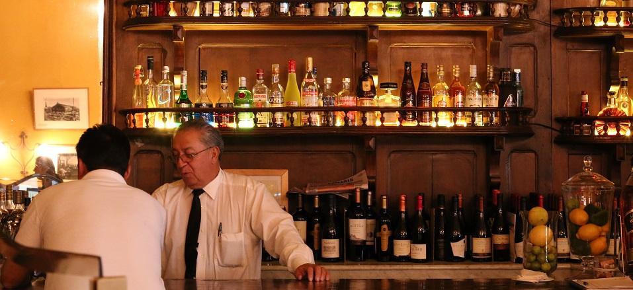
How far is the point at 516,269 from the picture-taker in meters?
3.56

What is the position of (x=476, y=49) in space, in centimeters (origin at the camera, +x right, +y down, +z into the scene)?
(82, -49, 378)

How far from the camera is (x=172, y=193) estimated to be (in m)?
3.04

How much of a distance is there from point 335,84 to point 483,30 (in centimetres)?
81

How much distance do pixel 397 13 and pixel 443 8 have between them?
8.8 inches

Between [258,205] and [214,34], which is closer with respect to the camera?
[258,205]

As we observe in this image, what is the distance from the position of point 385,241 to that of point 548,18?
1.43 meters

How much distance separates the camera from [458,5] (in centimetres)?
362

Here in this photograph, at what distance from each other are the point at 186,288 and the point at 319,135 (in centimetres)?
134

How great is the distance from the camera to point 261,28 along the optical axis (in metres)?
3.65

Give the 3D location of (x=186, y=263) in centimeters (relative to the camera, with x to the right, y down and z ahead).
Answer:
(-52, 47, 291)

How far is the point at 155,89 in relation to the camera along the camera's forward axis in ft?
12.1

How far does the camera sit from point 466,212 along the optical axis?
12.4 feet

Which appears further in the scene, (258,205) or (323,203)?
(323,203)

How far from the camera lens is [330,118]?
11.7 ft

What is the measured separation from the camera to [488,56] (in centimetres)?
372

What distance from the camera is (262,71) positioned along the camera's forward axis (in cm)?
368

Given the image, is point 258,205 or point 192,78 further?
point 192,78

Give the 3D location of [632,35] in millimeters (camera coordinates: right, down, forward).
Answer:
(1568, -546, 3652)

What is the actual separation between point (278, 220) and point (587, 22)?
1923 mm

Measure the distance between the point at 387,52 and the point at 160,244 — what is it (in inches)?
77.7
